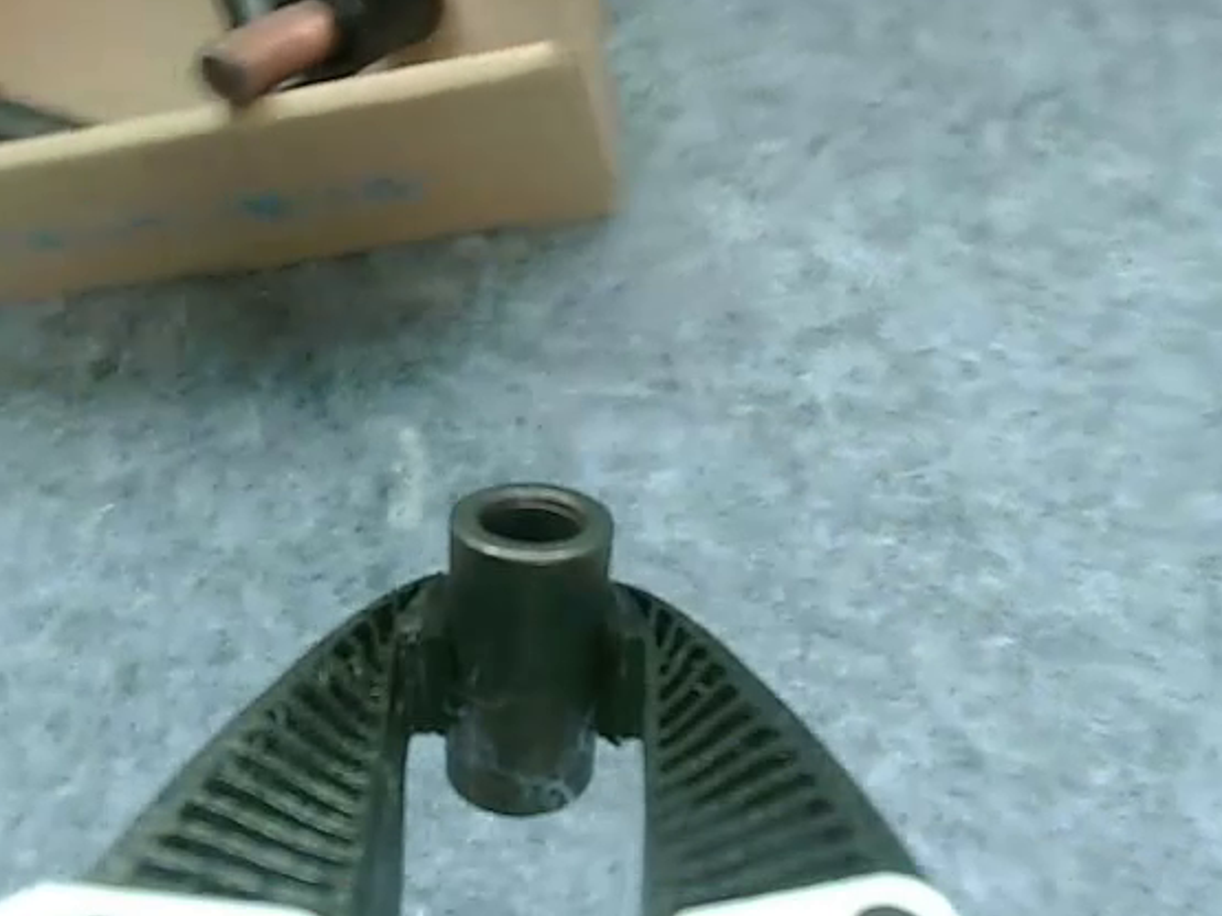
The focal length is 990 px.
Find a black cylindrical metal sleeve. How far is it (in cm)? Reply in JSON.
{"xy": [531, 602], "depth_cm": 10.3}
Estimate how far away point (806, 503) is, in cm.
17.4
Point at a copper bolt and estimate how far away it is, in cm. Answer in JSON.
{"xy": [291, 40], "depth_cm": 15.9}
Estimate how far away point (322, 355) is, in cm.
19.8
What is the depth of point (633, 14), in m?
0.203
